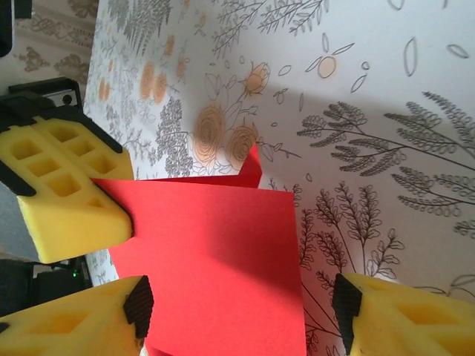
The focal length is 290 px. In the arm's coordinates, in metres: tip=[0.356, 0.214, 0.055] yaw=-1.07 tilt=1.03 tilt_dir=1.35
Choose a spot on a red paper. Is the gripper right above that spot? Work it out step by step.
Red paper: pixel (215, 246)
Going straight down, the gripper lands at: (266, 283)
Gap right in the image ≈ -0.014 m
Gap up in the image ≈ 0.012 m
Image right, in the arm's axes = (cos(yaw), sin(yaw)) = (cos(-1.07), sin(-1.07)) = (0.480, -0.877)
Image up, in the arm's axes = (-sin(yaw), cos(yaw)) = (0.877, 0.480)
Move = gap right · image right + gap up · image up = -0.014 · (0.480, -0.877) + 0.012 · (0.877, 0.480) = (0.004, 0.018) m
New position = tip + move = (0.356, 0.214) + (0.004, 0.018) = (0.360, 0.232) m
Length of the move = √(0.004² + 0.018²) = 0.018 m
Lined up (within 0.02 m)? 0.018 < 0.02, so yes
